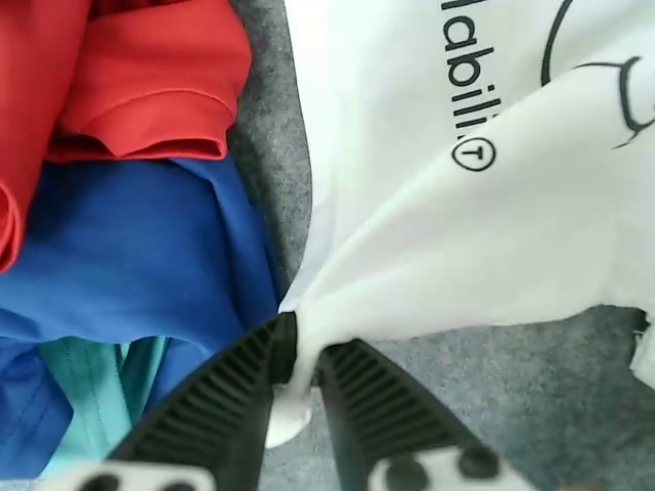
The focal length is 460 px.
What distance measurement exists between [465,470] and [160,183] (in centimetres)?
14.3

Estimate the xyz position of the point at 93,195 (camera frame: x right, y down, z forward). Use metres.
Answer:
(-0.082, -0.018, 0.163)

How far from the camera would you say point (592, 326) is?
0.204m

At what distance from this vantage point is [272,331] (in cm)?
12.1

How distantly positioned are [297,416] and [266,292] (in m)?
0.074

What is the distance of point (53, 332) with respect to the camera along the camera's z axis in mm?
149

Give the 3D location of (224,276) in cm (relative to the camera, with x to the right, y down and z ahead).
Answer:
(-3.9, 1.2, 17.8)

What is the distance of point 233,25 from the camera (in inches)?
7.13

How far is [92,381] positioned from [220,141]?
109 millimetres

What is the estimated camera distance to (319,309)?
0.125m

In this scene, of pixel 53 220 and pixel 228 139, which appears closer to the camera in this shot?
pixel 53 220

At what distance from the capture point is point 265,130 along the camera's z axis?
0.215 metres

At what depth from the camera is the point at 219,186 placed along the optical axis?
183 mm

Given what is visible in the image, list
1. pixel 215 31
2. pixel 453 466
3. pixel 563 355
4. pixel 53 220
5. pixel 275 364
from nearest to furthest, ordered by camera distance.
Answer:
1. pixel 453 466
2. pixel 275 364
3. pixel 53 220
4. pixel 215 31
5. pixel 563 355

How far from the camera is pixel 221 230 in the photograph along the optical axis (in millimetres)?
185

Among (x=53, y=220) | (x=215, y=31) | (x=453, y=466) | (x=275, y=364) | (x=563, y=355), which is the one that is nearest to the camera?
(x=453, y=466)

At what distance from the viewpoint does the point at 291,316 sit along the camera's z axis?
127 millimetres

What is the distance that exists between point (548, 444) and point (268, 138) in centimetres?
19.2

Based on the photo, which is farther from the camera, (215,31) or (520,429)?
(520,429)

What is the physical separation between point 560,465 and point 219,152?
8.13 inches

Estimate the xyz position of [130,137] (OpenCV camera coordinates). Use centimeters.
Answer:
(-6.7, -3.7, 15.9)

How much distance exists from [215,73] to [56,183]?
0.225 feet

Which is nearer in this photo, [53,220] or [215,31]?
[53,220]
